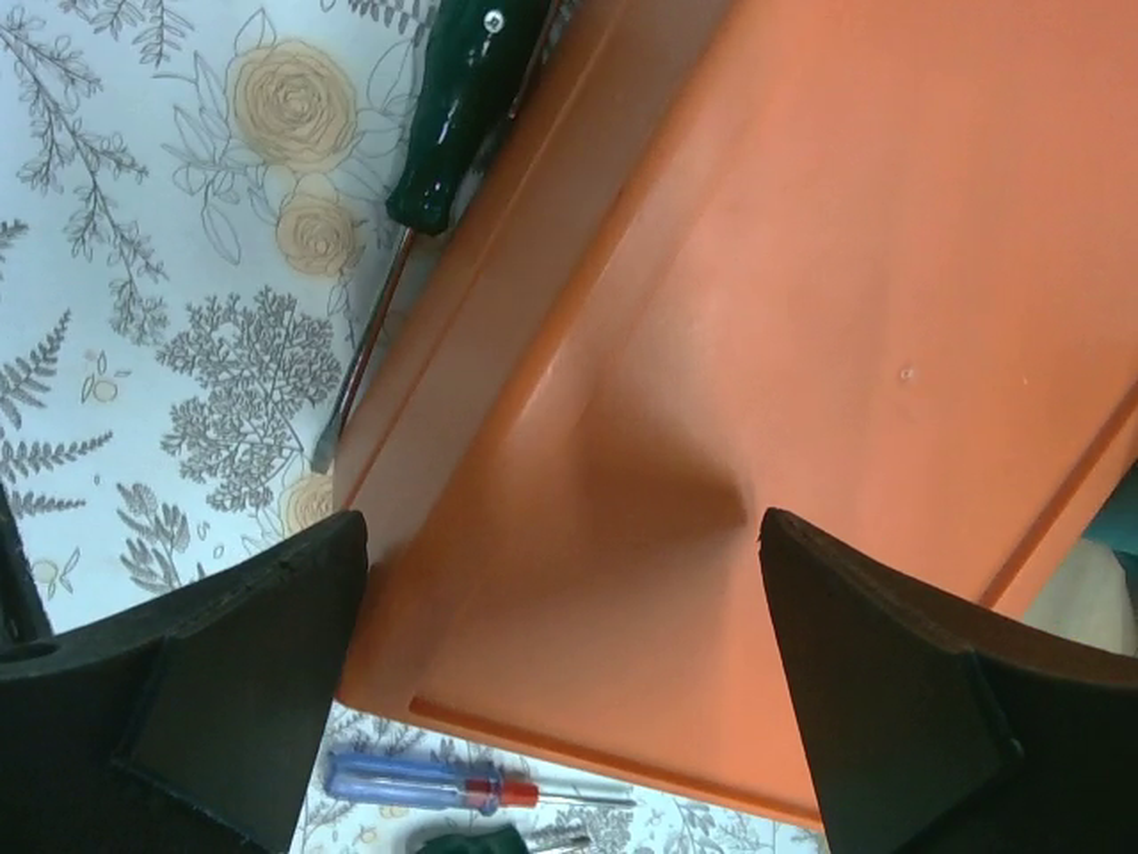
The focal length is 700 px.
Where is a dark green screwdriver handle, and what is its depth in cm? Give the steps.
Pixel: (484, 40)
Edge pixels: (421, 91), (497, 122)
Size in the image = sqrt((497 - 421)^2 + (122 - 91)^2) = 82 px
True size: about 2.6 cm
Depth = focal length * true size / size in the image = 700 * 2.6 / 82 = 22.2 cm
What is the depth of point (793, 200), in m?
0.13
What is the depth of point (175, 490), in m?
0.26
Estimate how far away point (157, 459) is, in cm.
25.1
